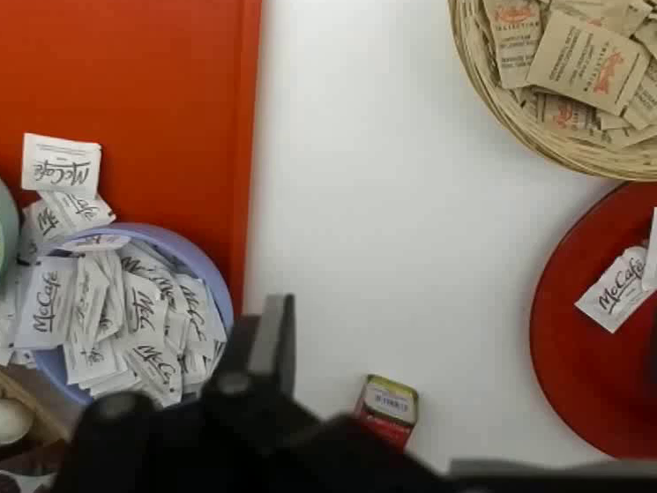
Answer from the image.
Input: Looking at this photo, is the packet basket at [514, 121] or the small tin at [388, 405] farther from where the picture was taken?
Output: small tin
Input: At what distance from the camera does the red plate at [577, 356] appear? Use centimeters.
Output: 48.0
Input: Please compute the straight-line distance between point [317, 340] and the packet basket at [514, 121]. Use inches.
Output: 9.6
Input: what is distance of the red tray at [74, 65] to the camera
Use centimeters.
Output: 48.8
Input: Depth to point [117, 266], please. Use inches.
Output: 19.1
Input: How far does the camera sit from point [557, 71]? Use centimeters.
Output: 38.8
